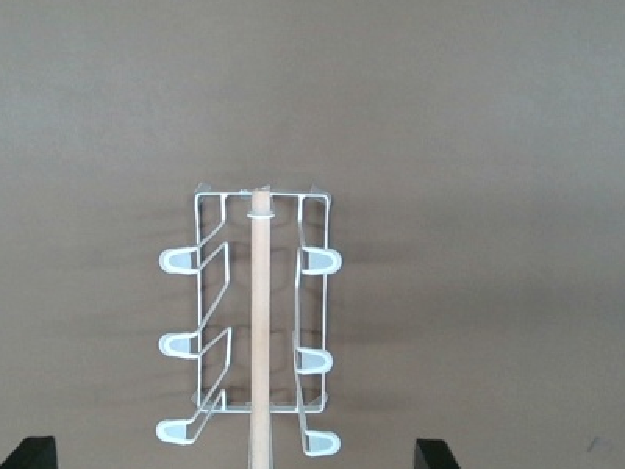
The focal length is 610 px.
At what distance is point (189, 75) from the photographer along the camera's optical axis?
59.0cm

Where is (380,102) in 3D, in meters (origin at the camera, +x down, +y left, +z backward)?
(-0.130, -0.066, -0.606)

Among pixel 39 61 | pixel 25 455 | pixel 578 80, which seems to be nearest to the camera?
pixel 25 455

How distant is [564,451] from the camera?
67.1cm

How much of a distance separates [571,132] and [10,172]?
564 millimetres

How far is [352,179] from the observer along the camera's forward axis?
0.615 meters

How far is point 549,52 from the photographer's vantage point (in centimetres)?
61.1

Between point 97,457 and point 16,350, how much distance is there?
144 mm

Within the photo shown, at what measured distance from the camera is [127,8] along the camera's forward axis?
1.893ft

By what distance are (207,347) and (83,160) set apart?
0.744ft

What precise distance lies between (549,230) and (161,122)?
408mm

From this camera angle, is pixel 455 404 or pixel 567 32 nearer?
pixel 567 32

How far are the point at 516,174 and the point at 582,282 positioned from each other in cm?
13.5

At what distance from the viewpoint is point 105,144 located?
1.944ft

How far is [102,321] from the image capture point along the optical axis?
61.6 centimetres

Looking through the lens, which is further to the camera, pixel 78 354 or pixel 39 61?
pixel 78 354

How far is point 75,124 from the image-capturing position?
0.587 m

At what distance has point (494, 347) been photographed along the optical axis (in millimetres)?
650

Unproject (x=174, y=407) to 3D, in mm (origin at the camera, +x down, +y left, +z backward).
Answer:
(184, 148, -634)

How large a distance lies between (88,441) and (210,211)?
11.16 inches

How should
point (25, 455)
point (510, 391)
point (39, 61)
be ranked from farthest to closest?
1. point (510, 391)
2. point (39, 61)
3. point (25, 455)

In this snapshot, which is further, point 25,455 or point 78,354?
point 78,354

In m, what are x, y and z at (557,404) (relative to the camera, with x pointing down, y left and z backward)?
(0.183, -0.262, -0.663)
